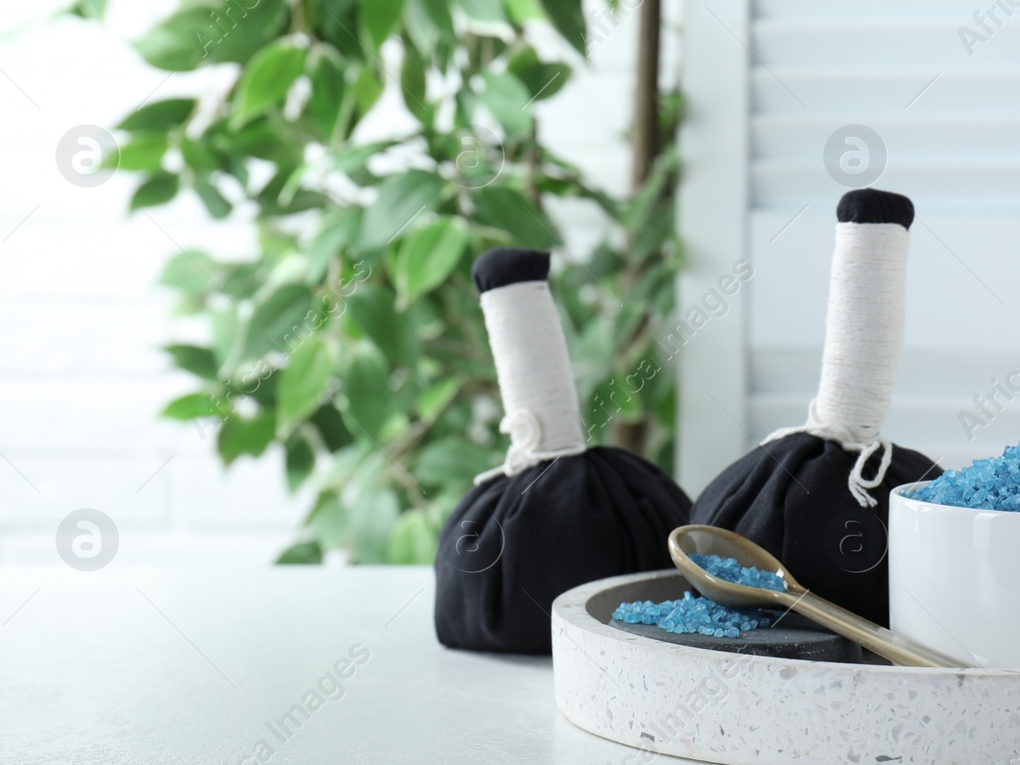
the spoon handle at (x=870, y=634) distance from lens	62.4 cm
farther one between the white cloth handle of herbal bag at (x=861, y=346) and the white terrazzo tray at (x=927, y=705)	The white cloth handle of herbal bag
true length of the white cloth handle of herbal bag at (x=861, y=346)	9.2 cm
the spoon handle at (x=870, y=634) est. width	0.8 cm
the white cloth handle of herbal bag at (x=861, y=346) real width	2.6 cm
depth at the metal spoon at (x=789, y=596)	64.6 cm
